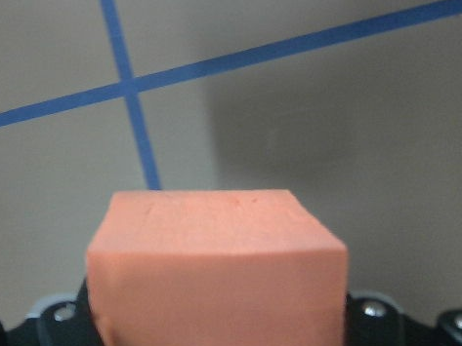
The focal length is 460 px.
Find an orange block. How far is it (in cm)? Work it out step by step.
Location: (216, 287)
Edge pixels: (89, 289), (345, 289)
Apparent size = 345 - 89 = 256 px
Physical size ≈ 6.0 cm
Distance from the camera = focal length × physical size / apparent size = 460 × 6.0 / 256 = 10.8 cm
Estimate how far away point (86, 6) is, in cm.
30.8
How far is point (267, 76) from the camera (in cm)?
28.8
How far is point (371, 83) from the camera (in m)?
0.276
